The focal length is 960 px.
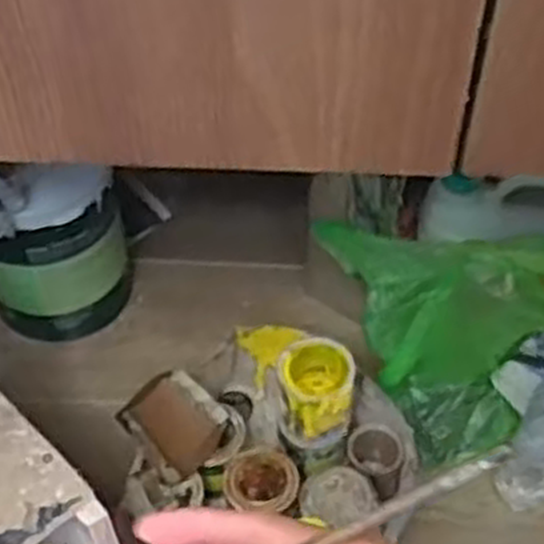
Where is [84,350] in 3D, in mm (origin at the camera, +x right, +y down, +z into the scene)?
(-218, 92, 1133)

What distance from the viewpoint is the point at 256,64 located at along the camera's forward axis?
427 mm

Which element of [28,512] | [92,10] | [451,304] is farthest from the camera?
[451,304]

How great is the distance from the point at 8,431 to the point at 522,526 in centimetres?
56.1

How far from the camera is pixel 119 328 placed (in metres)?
1.129

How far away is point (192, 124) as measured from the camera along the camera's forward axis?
17.91 inches

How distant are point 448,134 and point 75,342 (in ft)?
2.534

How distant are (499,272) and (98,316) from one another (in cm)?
47.6

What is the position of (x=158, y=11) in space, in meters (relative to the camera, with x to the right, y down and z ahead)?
(-0.046, -0.105, 0.411)

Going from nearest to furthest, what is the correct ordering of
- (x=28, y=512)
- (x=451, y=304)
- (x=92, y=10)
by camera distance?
(x=92, y=10)
(x=28, y=512)
(x=451, y=304)

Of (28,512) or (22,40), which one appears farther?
(28,512)

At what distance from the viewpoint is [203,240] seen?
1210 mm

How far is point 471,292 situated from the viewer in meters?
0.892

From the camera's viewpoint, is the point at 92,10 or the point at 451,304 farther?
the point at 451,304

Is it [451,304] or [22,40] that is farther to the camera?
[451,304]

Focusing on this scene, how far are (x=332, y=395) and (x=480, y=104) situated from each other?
1.584 ft

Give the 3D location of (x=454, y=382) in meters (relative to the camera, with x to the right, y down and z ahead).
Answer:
(0.189, 0.114, 0.986)

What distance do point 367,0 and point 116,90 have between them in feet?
0.388

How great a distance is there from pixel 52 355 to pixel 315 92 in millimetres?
787

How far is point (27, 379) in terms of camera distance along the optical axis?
3.762 feet

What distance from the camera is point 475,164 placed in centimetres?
46.2

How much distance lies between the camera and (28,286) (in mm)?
1022

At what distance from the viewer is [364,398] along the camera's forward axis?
953 mm
